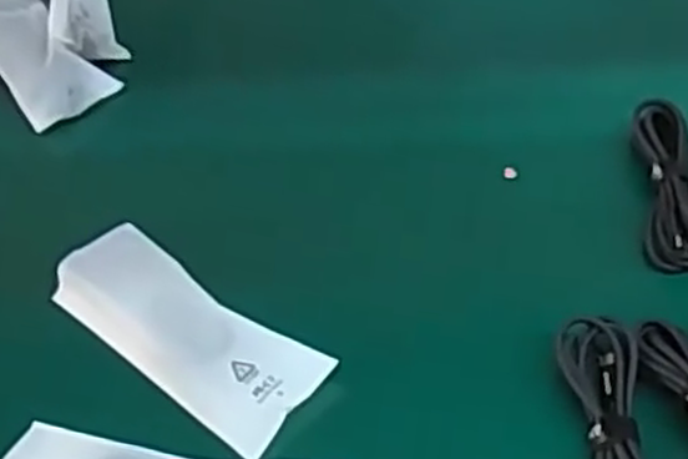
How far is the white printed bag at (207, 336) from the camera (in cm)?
49.1
